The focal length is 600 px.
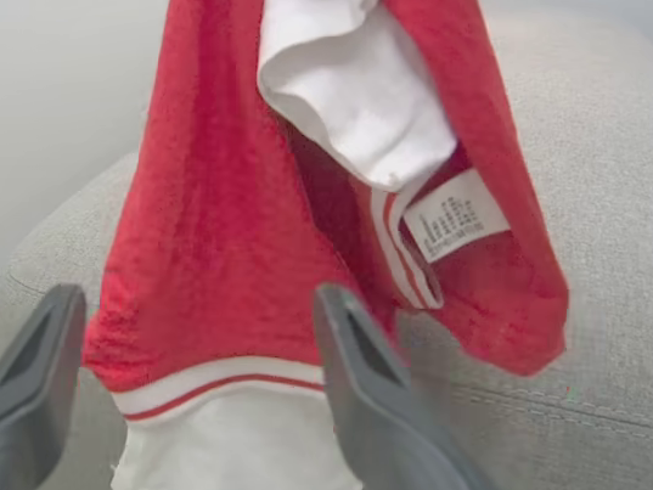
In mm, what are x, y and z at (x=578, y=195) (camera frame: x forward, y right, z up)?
(405, 155, 31)

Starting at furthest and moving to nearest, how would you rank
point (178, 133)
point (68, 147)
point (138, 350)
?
point (68, 147) → point (138, 350) → point (178, 133)

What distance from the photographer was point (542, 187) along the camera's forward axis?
409 mm

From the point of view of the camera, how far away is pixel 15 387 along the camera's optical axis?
2.95 inches

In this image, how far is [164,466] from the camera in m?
0.256

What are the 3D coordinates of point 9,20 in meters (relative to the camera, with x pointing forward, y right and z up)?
(0.699, -0.399, 0.289)

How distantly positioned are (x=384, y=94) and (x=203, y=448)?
0.166 m

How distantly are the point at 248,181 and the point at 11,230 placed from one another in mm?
664

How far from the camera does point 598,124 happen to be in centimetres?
51.7

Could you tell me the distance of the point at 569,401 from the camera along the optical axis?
290 mm

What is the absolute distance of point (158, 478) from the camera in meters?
0.257

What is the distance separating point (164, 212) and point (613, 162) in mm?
354

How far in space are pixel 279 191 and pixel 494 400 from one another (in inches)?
6.02

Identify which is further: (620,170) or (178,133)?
(620,170)

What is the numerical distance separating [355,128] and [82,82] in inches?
31.21

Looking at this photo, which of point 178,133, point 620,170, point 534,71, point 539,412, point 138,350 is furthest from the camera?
point 534,71

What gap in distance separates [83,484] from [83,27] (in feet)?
2.345

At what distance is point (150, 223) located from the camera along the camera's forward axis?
20.6cm

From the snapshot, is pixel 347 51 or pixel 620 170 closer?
pixel 347 51

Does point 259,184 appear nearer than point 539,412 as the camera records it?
Yes

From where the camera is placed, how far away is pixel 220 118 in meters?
0.206

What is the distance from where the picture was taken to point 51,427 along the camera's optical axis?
0.258 feet

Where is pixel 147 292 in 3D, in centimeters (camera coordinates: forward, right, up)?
(21.2, -6.5, -1.7)
